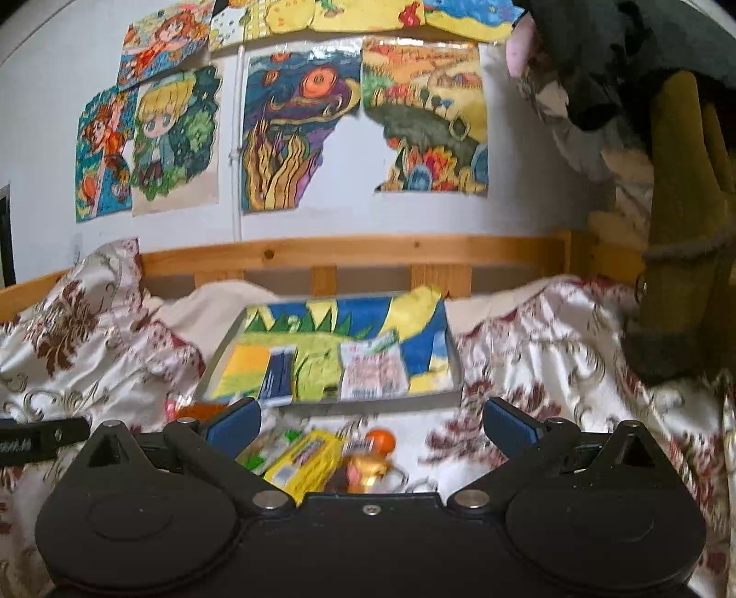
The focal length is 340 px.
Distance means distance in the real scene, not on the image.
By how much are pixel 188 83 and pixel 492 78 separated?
0.68 m

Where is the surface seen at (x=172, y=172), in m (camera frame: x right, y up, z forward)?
(-0.455, 0.331, 0.635)

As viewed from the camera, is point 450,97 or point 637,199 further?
point 450,97

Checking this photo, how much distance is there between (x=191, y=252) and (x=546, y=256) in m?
0.71

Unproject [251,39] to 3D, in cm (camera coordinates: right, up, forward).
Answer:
(-26.5, 61.1, 53.6)

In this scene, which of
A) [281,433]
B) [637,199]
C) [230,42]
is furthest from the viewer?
[230,42]

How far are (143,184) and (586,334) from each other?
0.92 metres

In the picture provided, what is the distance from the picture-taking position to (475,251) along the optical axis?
61.5 centimetres

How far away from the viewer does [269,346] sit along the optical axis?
0.54m

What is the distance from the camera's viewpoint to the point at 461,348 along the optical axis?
0.49m

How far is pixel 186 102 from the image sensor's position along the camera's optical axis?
58.9 centimetres

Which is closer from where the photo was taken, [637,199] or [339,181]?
[637,199]

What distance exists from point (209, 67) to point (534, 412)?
0.90 m

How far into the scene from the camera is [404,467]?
316 millimetres

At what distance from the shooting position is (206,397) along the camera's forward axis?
16.93 inches

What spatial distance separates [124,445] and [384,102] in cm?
71.3

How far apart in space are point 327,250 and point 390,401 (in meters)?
0.34

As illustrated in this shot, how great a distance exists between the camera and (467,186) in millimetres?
647

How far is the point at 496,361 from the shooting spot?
1.477 feet

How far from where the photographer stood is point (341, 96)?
0.60 meters

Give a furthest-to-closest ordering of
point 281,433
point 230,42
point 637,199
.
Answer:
1. point 230,42
2. point 637,199
3. point 281,433

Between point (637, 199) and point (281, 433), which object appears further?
point (637, 199)

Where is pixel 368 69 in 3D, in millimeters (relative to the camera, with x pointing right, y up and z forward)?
(-9, 513, 576)
